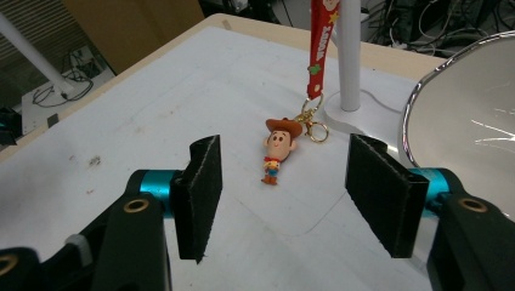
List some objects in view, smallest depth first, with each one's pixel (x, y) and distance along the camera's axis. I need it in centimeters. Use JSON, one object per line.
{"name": "red strap", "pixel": [323, 12], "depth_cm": 20.3}
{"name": "white round bowl", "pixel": [459, 119], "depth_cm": 20.8}
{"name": "cowboy figure keychain", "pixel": [281, 141], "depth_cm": 27.5}
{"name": "brown cardboard box", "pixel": [125, 32], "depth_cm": 159.7}
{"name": "black cable", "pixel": [73, 75], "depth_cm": 195.2}

